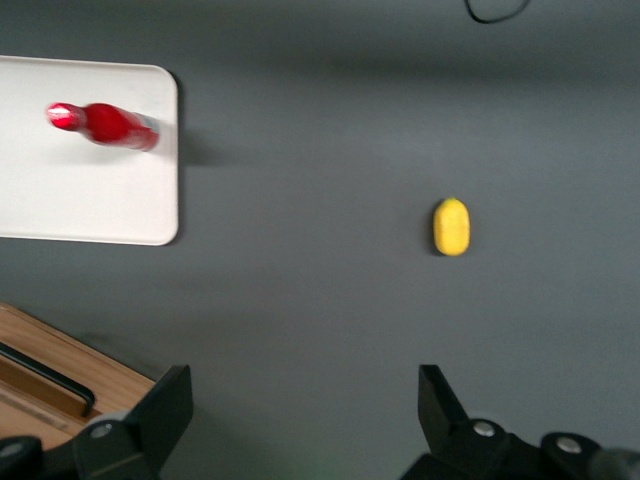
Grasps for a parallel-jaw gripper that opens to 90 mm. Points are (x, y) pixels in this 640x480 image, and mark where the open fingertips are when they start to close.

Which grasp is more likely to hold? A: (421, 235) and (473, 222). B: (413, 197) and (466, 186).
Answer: A

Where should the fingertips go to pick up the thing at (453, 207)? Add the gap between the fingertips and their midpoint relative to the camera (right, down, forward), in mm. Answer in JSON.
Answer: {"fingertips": [[422, 241], [472, 210]], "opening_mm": 89, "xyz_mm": [188, -22, 590]}

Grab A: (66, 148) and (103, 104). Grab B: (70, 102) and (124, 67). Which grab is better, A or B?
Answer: A

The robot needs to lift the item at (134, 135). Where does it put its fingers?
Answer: [[61, 148], [102, 99]]

